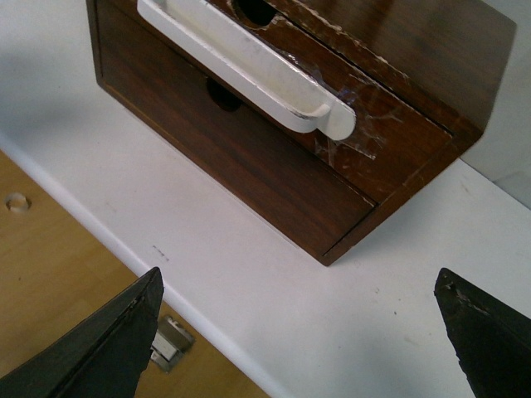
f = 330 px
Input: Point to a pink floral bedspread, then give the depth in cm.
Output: I can't see the pink floral bedspread here.
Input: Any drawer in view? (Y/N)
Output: Y
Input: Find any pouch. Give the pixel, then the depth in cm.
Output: The camera can't see the pouch from here.
